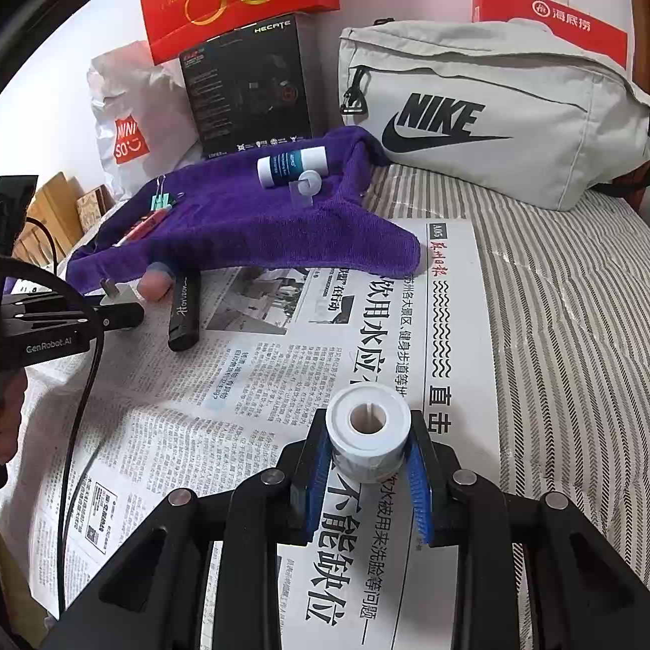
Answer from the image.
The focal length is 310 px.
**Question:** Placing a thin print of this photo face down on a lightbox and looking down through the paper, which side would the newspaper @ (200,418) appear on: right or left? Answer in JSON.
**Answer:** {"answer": "right"}

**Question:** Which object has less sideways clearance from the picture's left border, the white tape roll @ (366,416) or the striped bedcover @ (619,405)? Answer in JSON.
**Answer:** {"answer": "the white tape roll"}

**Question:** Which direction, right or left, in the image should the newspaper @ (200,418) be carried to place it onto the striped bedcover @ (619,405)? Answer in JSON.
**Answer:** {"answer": "right"}

